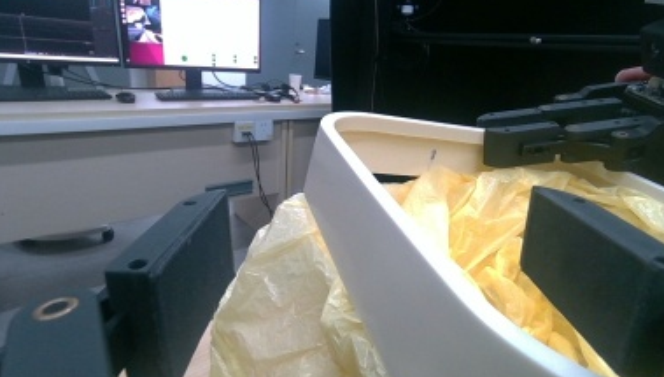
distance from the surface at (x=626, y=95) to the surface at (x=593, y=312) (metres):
0.22
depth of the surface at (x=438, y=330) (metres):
0.08
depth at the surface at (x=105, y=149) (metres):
1.29
